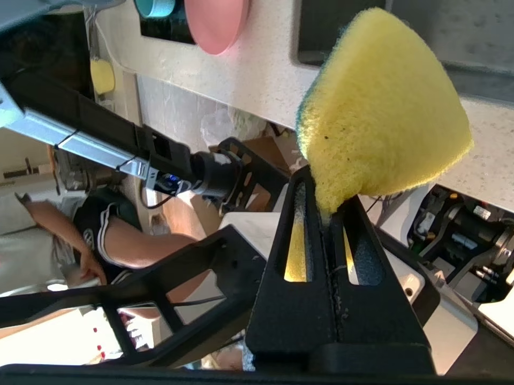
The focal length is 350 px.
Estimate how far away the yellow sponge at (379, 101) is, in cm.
11.7
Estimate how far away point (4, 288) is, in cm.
126.4
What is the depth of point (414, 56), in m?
0.111
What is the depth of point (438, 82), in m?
0.113
